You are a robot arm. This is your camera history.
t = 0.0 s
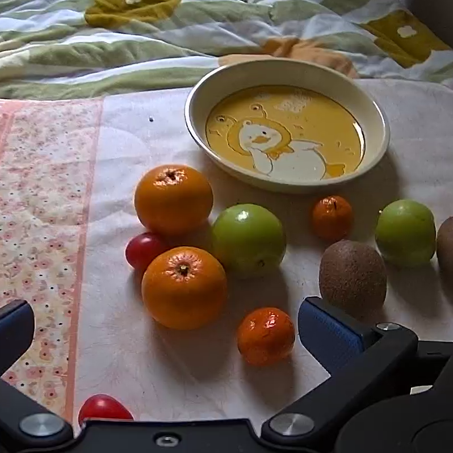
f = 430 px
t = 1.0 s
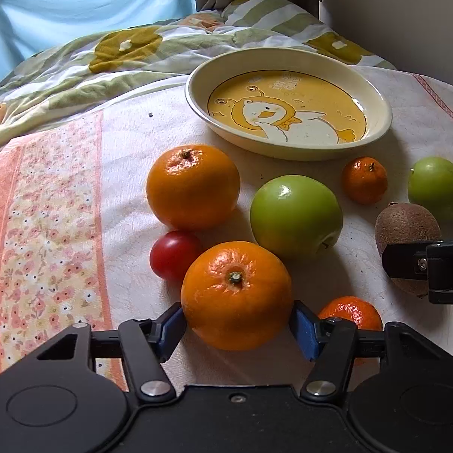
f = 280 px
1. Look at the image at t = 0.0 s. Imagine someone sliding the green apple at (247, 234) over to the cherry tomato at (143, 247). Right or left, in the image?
left
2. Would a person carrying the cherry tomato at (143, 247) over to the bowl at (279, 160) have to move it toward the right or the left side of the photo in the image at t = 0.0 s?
right
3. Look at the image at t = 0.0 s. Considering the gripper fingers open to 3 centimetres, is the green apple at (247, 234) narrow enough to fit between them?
nope
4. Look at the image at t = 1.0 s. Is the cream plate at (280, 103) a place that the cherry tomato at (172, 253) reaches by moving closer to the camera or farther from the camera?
farther
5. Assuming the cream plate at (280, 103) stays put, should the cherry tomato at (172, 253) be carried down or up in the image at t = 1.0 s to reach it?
up
